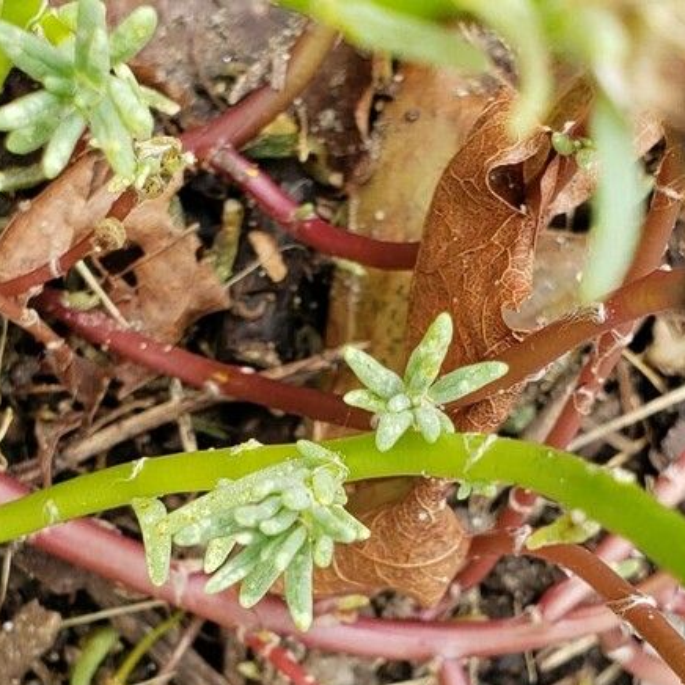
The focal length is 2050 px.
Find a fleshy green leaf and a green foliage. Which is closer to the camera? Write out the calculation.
Fleshy green leaf: at (611, 203), depth ≈ 19.5 cm
Green foliage: at (263, 530), depth ≈ 23.3 cm
Comparison: 19.5 < 23.3
Closer: fleshy green leaf
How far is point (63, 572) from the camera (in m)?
0.32
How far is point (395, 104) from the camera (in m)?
0.32
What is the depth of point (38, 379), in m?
0.32
